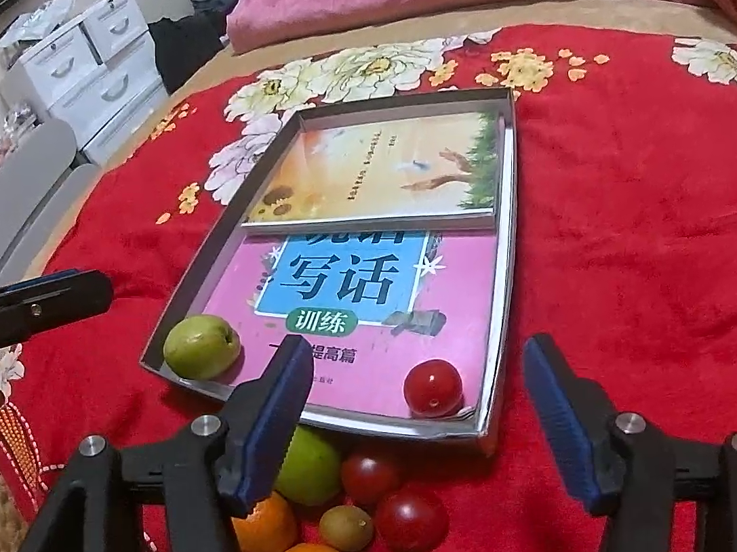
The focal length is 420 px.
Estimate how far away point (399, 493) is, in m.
0.166
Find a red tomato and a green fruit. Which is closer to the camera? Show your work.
Red tomato: at (431, 387), depth ≈ 18.6 cm
Green fruit: at (201, 345), depth ≈ 22.0 cm
Compare the depths: 18.6 < 22.0
Closer to the camera: red tomato
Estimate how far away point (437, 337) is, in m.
0.233
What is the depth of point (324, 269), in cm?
28.7
